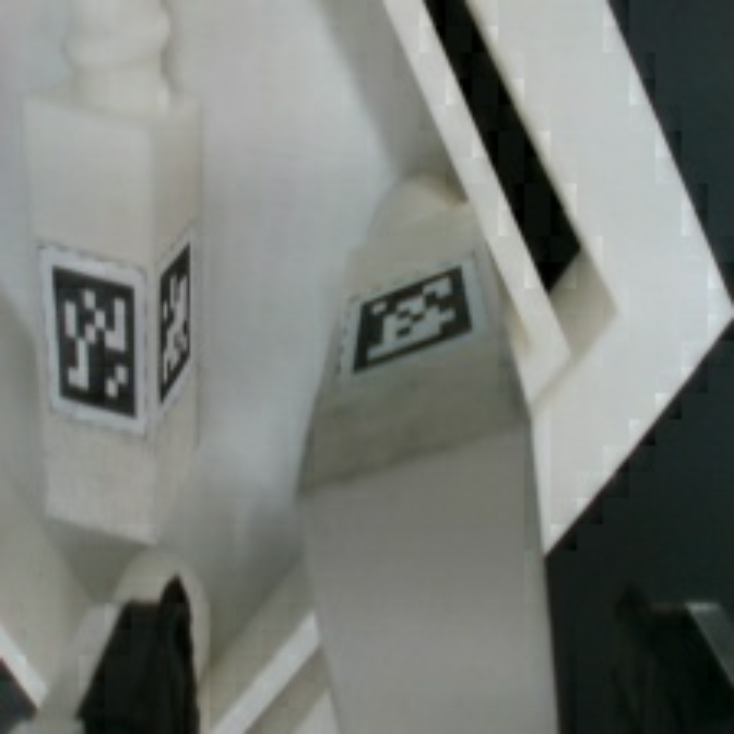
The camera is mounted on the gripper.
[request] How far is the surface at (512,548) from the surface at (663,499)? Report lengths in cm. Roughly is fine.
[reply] 13 cm
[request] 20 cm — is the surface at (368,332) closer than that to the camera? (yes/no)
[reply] yes
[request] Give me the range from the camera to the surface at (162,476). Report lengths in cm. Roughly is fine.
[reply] 14 cm
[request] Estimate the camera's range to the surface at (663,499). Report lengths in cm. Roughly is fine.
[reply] 16 cm
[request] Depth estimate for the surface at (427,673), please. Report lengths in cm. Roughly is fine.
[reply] 7 cm
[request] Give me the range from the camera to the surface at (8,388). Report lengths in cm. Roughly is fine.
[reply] 17 cm
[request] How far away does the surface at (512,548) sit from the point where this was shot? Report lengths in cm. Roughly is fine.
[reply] 6 cm
